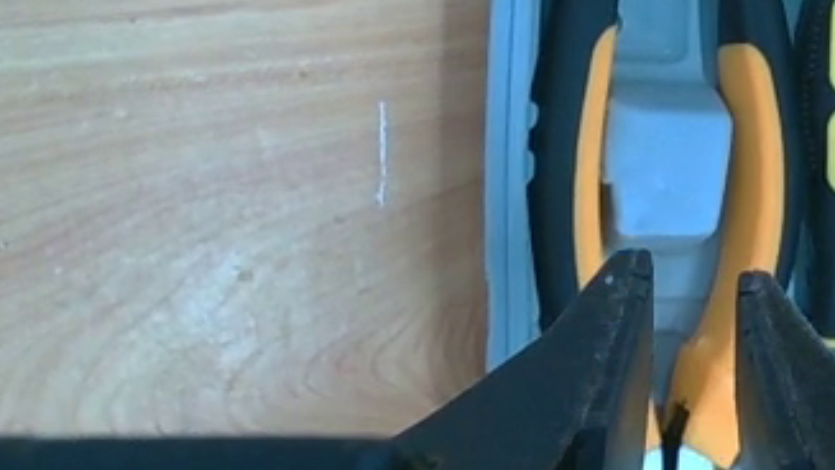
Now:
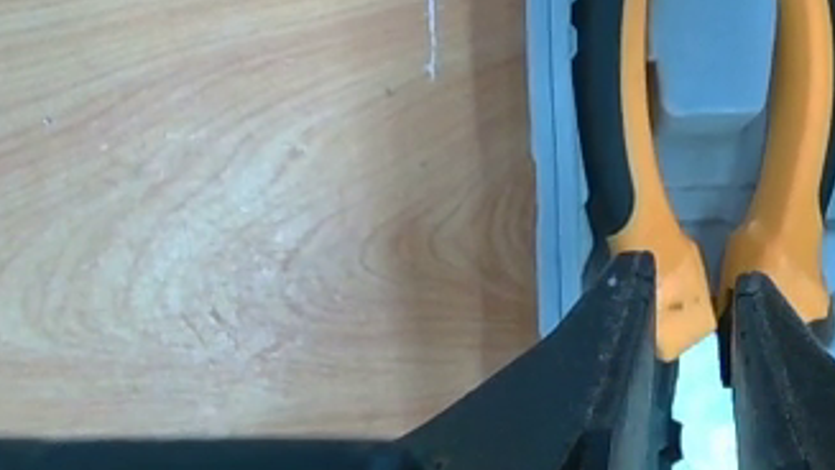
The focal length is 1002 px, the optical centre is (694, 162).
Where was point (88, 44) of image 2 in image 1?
[46, 172]
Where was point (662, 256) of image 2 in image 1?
hidden
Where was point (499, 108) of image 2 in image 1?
[445, 236]
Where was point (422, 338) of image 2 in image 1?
hidden
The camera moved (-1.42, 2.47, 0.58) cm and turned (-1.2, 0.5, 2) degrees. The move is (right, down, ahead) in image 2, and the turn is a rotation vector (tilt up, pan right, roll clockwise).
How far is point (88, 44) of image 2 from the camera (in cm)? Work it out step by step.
Match in image 1: (46, 172)
Lens distortion: too large to triangulate
Depth by eye ≈ 18.6 cm
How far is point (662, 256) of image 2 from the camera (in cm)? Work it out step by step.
Match in image 1: hidden, so can't triangulate
Depth by eye ≈ 19.3 cm
